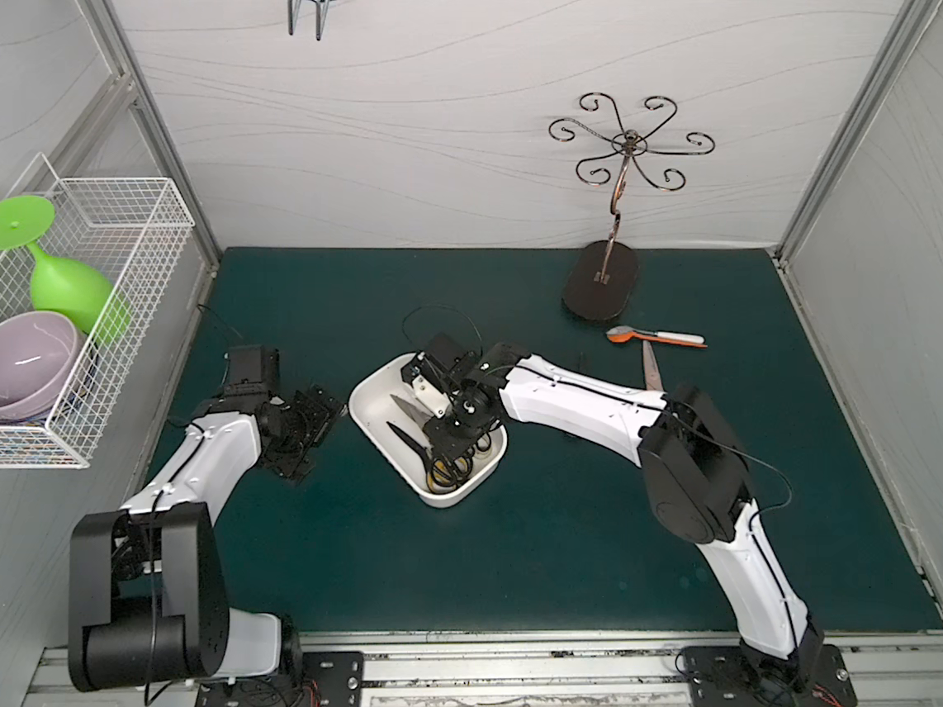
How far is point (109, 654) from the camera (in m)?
0.425
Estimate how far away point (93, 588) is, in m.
0.433
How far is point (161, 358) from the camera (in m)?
1.086
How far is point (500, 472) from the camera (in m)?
0.931
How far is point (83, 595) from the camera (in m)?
0.432
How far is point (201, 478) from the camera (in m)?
0.513
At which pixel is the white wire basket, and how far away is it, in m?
(62, 303), 0.647 m
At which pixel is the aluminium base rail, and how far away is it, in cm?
(412, 682), 76.7 cm
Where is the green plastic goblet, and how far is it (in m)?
(90, 299), 0.642 m
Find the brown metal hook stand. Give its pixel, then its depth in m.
(590, 291), 1.171 m
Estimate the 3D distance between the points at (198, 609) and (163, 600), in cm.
3.6
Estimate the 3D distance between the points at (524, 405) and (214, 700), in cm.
53.9
